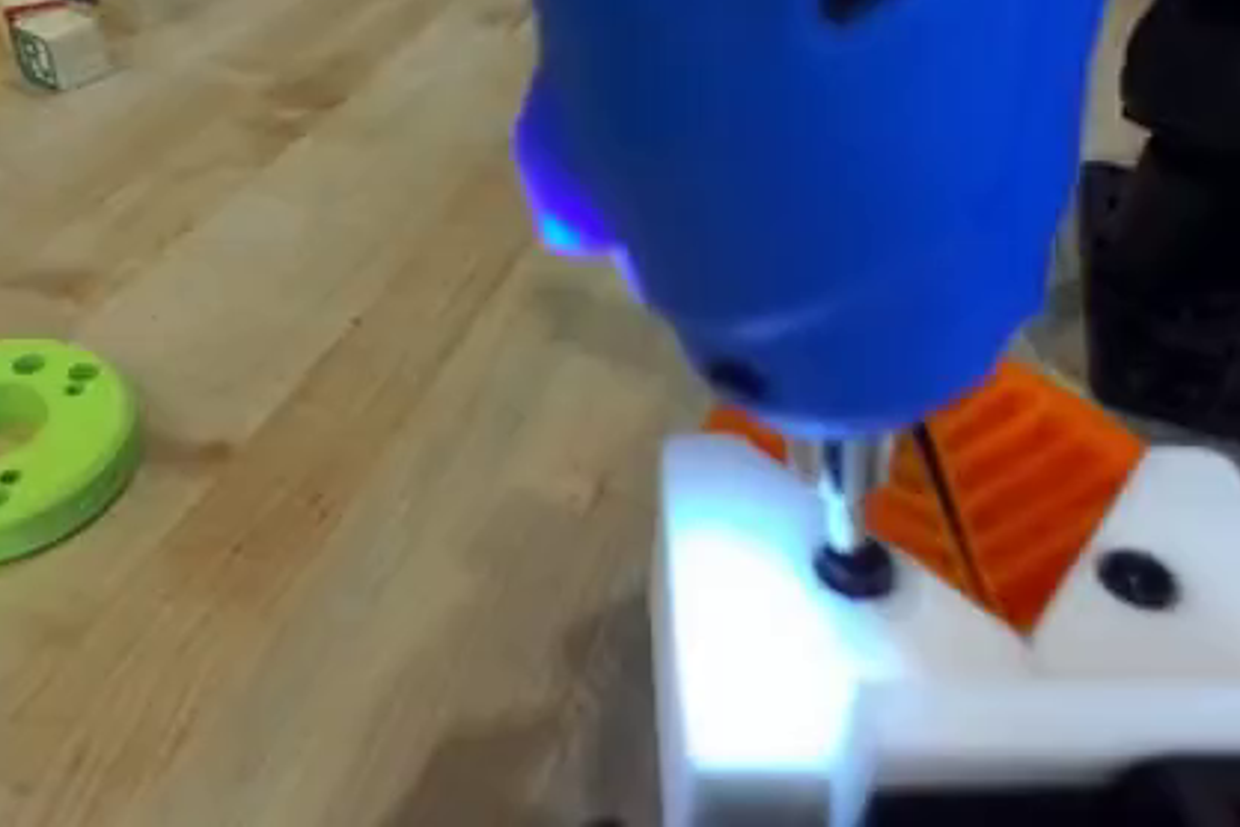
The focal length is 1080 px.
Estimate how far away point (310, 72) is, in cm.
59.5
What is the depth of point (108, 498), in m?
0.342
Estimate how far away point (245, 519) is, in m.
0.346
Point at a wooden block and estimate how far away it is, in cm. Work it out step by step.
Position in the image: (63, 55)
Opposite edges: (16, 59), (102, 38)
Span in the image = √((102 − 16)² + (59 − 38)²) = 89 px
True span ≈ 4.4 cm
Distance from the camera = focal length × true span / span in the image = 1080 × 4.4 / 89 = 53.4 cm
